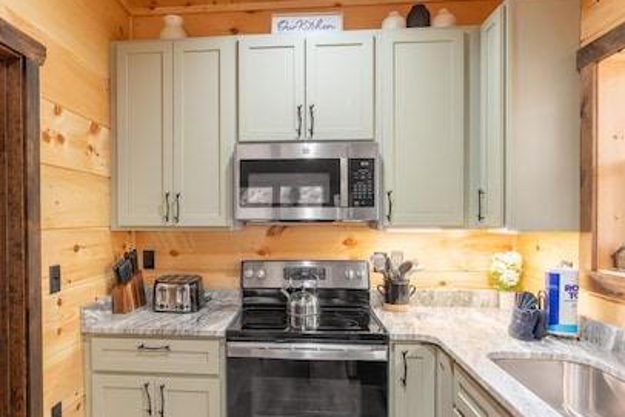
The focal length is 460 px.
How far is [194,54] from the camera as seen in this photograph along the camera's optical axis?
237 centimetres

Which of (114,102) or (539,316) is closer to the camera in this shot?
(539,316)

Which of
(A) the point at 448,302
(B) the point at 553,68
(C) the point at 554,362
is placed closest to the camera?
(C) the point at 554,362

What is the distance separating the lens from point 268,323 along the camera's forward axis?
87.0 inches

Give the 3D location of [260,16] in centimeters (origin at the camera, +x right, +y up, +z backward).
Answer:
(-32, 114, -273)

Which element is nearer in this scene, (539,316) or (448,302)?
(539,316)

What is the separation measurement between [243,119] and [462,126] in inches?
43.1

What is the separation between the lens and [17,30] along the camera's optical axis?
5.15 feet

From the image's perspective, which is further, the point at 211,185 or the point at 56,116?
the point at 211,185

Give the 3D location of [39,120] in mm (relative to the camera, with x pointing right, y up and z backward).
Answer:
(-1073, 344, -1690)

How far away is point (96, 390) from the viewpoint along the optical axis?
204 centimetres

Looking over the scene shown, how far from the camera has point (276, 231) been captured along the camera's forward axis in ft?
8.72

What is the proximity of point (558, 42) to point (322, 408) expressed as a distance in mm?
1913

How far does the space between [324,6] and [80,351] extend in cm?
227

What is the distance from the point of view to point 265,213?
2281 mm

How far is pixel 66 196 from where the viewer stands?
6.29 feet

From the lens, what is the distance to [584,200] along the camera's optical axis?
82.9 inches

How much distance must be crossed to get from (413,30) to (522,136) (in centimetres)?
75

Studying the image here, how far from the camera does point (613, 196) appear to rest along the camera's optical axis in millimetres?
2042

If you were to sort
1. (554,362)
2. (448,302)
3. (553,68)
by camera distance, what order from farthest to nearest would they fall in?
(448,302)
(553,68)
(554,362)

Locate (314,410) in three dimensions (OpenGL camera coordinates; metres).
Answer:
(0.00, -0.91, -2.04)

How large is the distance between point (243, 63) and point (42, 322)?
155 centimetres

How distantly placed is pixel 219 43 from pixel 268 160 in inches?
26.5
